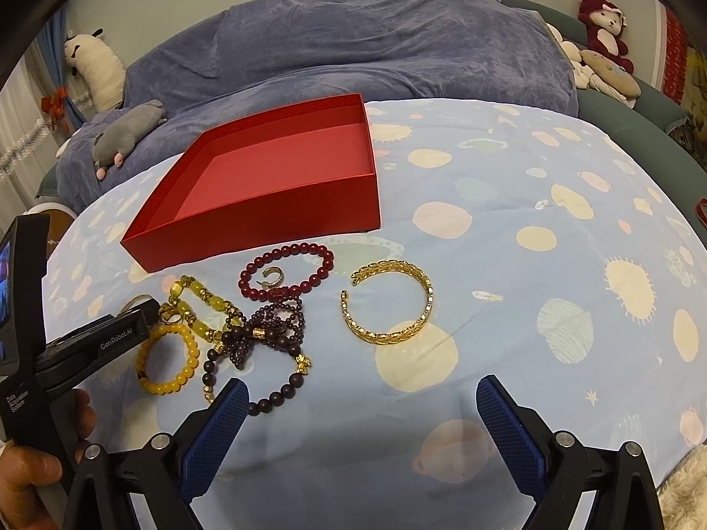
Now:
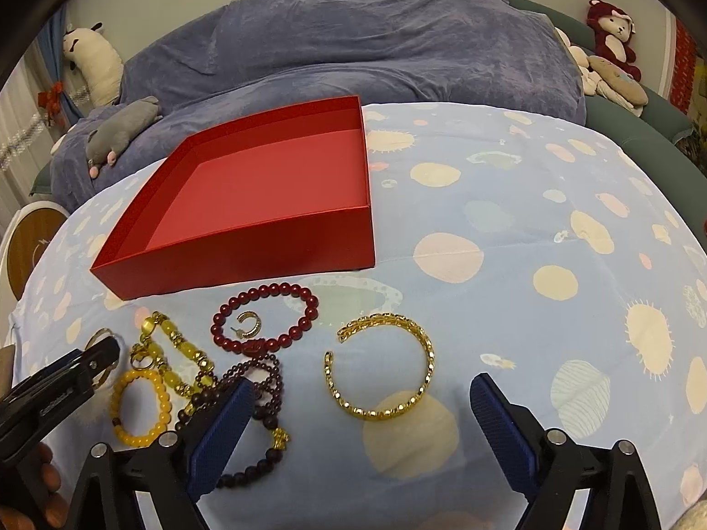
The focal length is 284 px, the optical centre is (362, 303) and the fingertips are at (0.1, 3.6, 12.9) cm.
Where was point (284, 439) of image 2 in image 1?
[306, 363]
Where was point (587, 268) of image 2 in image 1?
[567, 229]
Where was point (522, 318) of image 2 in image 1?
[507, 264]
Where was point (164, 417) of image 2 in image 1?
[192, 361]
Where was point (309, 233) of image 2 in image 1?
[324, 198]
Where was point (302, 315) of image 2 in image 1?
[320, 266]
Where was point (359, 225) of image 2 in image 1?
[366, 190]
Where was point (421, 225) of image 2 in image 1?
[418, 197]
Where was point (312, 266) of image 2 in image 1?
[326, 229]
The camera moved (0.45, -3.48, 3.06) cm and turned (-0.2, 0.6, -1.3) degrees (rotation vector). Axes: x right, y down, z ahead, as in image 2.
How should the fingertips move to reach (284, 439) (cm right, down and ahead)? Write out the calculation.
In image 1: (306, 363)
Lens distortion: too large to triangulate
Depth ≈ 12.6 cm
Right of the camera ≈ -3.9 cm
Down from the camera ≈ 6.8 cm
From the fingertips = (right, down, depth) - fingertips = (-3.9, 6.8, 12.6) - (0.1, 3.6, 12.9) = (-4.0, 3.2, -0.3) cm
Would the fingertips close on that exact spot? no
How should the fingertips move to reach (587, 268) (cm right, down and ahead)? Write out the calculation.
In image 1: (567, 229)
Lens distortion: too large to triangulate
Depth ≈ 16.6 cm
Right of the camera ≈ 17.2 cm
Down from the camera ≈ -2.6 cm
From the fingertips = (right, down, depth) - fingertips = (17.2, -2.6, 16.6) - (0.1, 3.6, 12.9) = (17.1, -6.2, 3.7) cm
Would the fingertips close on that exact spot? no
